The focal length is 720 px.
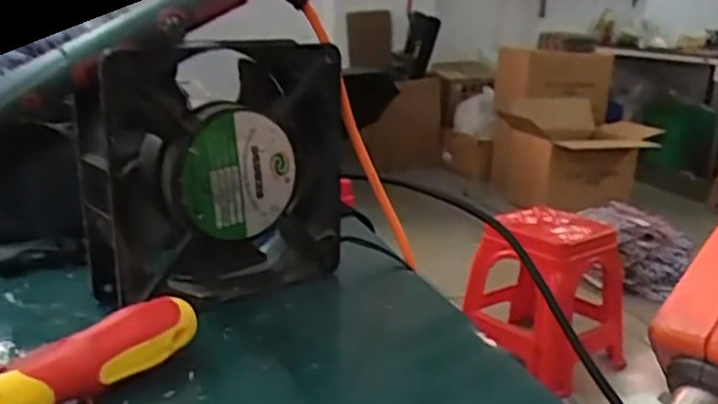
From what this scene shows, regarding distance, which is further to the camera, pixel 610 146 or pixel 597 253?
pixel 610 146

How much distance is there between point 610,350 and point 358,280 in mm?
1447

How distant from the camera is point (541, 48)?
7.565 feet

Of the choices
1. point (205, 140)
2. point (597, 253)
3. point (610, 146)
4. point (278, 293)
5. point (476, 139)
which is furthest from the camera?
point (476, 139)

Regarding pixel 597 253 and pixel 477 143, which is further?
pixel 477 143

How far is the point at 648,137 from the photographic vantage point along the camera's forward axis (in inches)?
98.06

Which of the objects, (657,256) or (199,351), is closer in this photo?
(199,351)

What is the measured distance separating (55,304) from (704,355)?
0.30 metres

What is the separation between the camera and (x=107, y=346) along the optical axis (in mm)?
255

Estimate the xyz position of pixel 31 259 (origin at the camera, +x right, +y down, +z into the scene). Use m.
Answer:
(-0.181, 0.032, 0.396)

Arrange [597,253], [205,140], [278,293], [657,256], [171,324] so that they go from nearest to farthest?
[171,324] < [205,140] < [278,293] < [597,253] < [657,256]

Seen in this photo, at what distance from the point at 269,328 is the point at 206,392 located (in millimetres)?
57

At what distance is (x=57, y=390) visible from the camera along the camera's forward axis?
245 mm

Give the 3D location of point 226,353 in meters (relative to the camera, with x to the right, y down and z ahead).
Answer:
(-0.055, 0.062, 0.295)

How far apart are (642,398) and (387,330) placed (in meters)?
1.52

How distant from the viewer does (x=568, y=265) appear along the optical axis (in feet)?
5.16

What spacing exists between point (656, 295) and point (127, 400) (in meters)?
2.07

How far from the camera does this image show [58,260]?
15.64 inches

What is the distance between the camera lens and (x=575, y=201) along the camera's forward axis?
94.44 inches

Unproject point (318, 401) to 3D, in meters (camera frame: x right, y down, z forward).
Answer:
(-0.015, 0.074, 0.265)

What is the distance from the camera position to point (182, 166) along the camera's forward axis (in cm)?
31.9

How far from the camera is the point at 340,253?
0.38 metres
